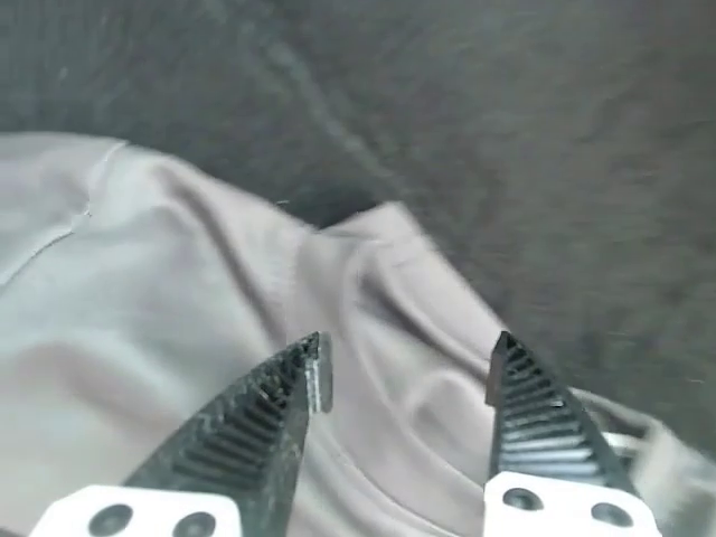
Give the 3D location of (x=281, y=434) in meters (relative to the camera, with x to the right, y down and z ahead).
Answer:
(-0.016, 0.028, 0.087)

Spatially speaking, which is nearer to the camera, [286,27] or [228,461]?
[228,461]

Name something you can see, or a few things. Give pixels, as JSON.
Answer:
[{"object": "crumpled grey cotton shirt", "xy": [167, 292]}]

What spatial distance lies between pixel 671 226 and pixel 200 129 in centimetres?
15.8

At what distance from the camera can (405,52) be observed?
0.514 feet

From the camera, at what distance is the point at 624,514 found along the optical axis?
6.6 centimetres

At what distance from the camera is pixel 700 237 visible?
165 millimetres

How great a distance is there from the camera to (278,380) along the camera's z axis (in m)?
0.102

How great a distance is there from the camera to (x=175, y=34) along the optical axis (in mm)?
163

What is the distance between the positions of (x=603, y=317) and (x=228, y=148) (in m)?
0.139

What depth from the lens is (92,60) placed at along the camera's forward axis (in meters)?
0.165

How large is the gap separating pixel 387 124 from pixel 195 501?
0.420 ft

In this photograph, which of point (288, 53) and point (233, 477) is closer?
point (233, 477)

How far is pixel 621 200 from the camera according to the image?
0.162m

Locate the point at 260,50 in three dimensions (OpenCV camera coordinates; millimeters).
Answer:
(-37, -70, 164)

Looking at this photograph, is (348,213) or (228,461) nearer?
(228,461)

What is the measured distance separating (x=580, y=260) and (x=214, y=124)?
13.0cm

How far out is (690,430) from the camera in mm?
180
